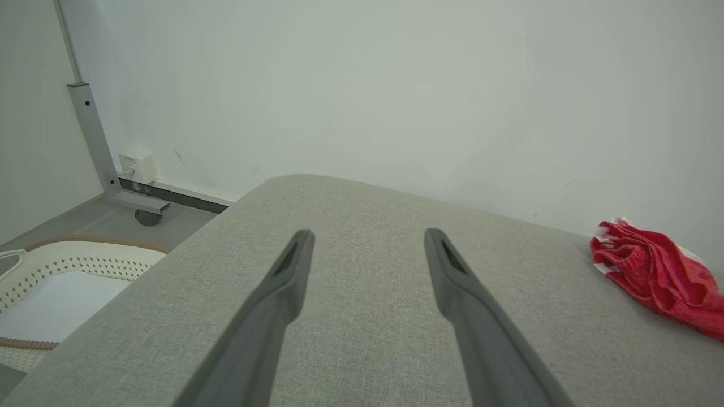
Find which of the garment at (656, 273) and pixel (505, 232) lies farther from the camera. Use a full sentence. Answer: Of the garment at (656, 273) and pixel (505, 232), the one farther from the camera is pixel (505, 232).
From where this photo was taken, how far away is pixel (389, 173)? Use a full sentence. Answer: The distance from the camera to pixel (389, 173) is 0.704 meters.
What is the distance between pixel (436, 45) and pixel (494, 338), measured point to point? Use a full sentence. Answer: The distance from pixel (436, 45) to pixel (494, 338) is 0.615 meters.
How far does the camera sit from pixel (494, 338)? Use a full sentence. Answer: Looking through the camera, pixel (494, 338) is about 0.061 meters away.
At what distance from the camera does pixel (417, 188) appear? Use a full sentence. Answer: The distance from the camera to pixel (417, 188) is 0.700 meters.
